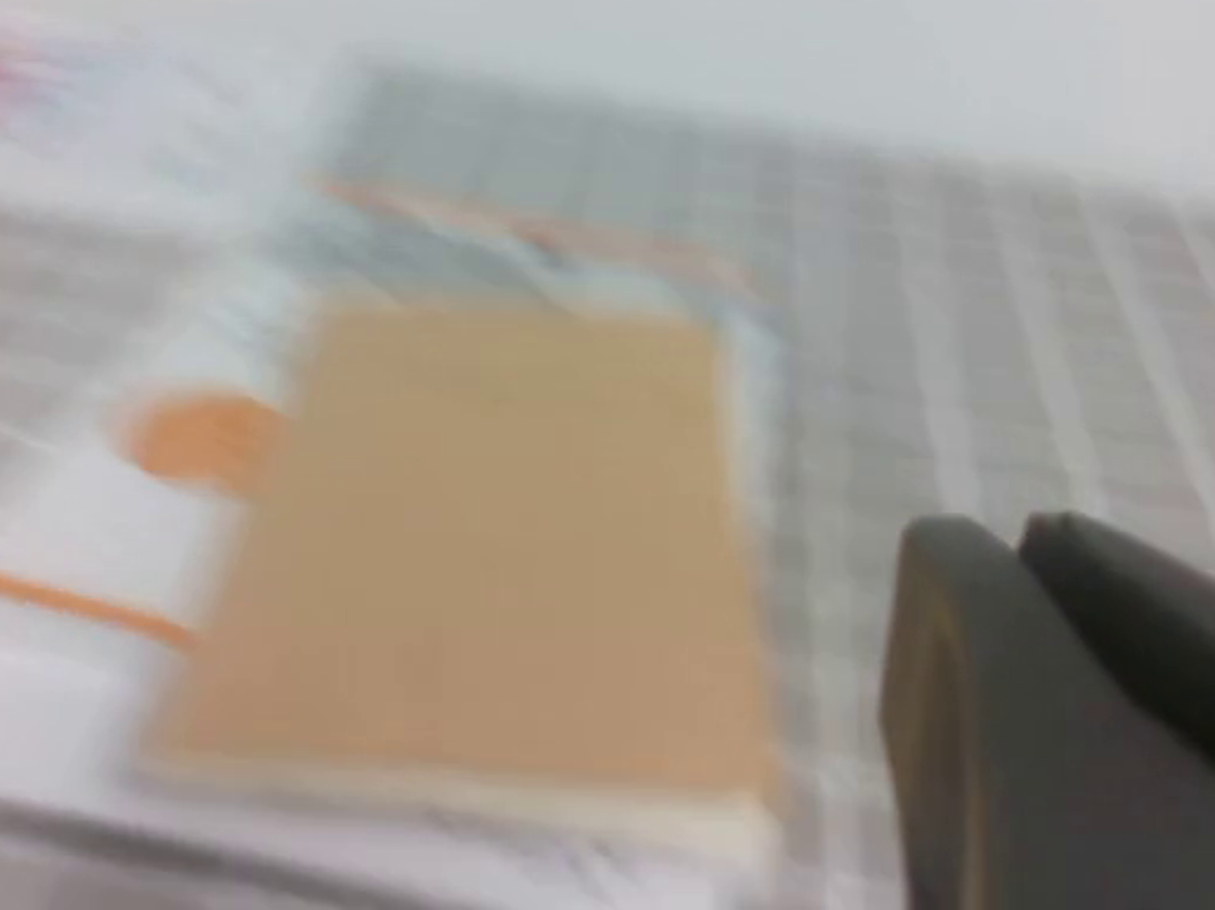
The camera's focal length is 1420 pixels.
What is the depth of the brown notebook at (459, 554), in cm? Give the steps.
True size ≈ 13.3 cm
Endpoints: (244, 526), (752, 594)
Size in the image = √((752 - 244)² + (594 - 526)²) = 513 px
Distance = focal length · true size / size in the image = 1420 · 13.3 / 513 = 36.8 cm
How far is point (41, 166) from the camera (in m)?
0.636
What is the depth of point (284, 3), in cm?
77.0
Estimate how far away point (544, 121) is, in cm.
72.8
